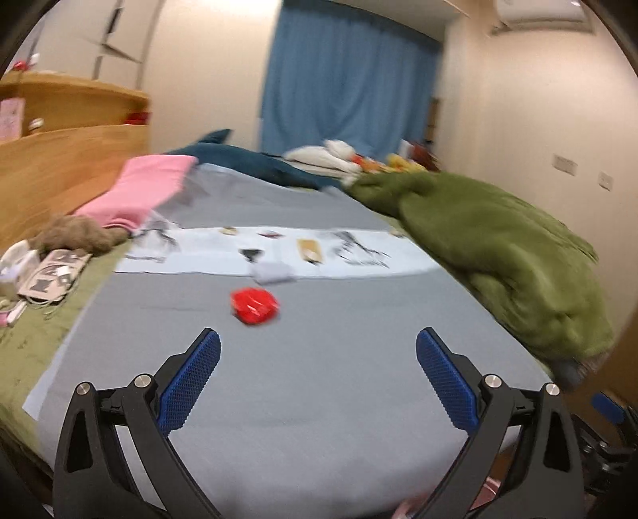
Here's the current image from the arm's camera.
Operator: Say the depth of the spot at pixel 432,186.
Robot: About 96.0 centimeters.
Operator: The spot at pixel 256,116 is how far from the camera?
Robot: About 121.5 centimeters.
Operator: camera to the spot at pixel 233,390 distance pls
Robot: About 27.6 centimeters.
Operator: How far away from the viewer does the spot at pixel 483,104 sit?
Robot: About 139.8 centimeters.
